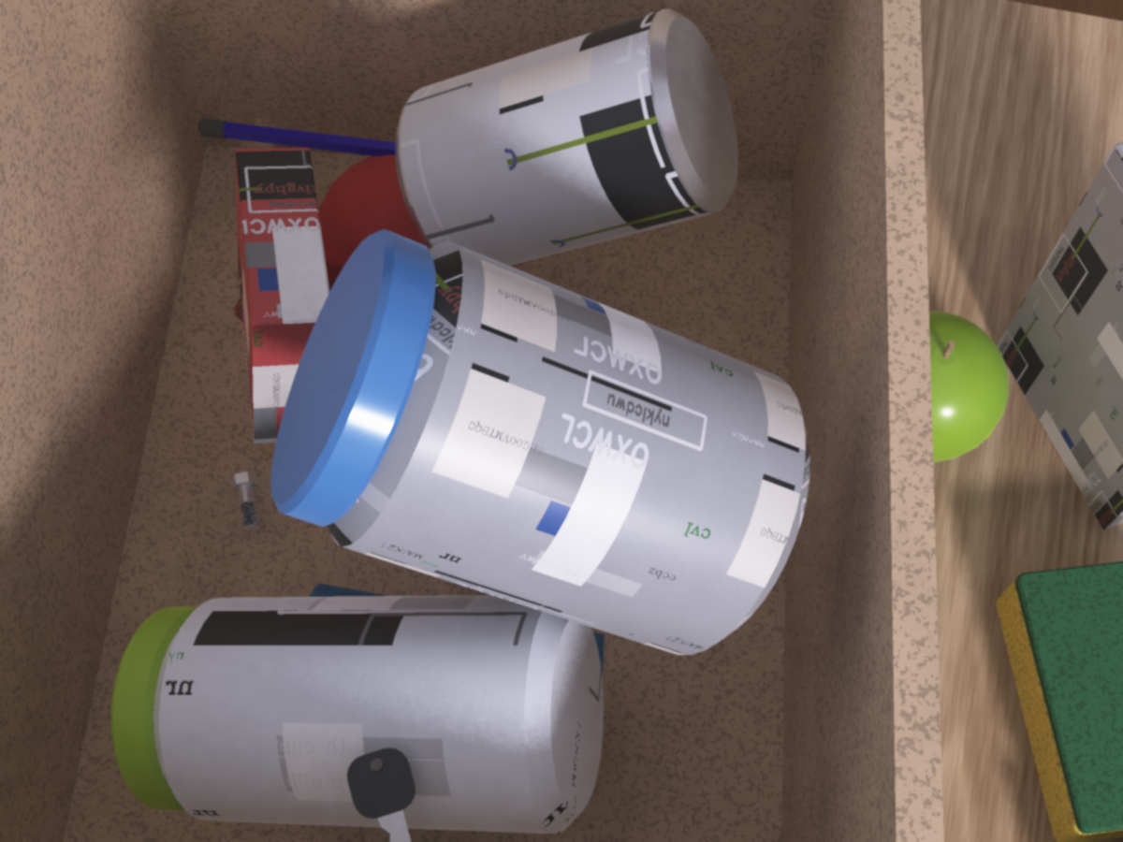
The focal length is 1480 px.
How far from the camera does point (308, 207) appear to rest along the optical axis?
1.764 feet

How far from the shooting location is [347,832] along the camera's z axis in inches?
22.56

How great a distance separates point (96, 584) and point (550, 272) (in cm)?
23.9

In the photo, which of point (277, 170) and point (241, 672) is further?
point (277, 170)

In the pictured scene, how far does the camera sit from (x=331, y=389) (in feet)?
1.273

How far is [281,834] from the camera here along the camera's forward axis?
573 millimetres

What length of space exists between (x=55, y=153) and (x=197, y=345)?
0.502 ft

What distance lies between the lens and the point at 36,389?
51.6 centimetres

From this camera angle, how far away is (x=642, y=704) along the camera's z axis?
0.593m

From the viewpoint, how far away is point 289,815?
456 millimetres

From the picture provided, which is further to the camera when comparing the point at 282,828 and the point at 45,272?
the point at 282,828

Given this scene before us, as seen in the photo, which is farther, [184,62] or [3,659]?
[184,62]

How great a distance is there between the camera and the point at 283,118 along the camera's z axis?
0.677 m

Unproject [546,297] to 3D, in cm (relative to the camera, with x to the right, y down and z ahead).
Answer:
(-0.4, -3.3, 40.0)

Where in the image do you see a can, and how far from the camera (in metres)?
(571, 143), 0.512 metres

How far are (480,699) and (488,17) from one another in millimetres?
300

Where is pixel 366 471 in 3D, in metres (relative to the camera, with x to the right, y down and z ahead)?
(-0.050, 0.013, 0.376)

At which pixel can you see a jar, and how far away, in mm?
[541,447], 381 mm

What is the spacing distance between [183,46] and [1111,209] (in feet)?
1.256
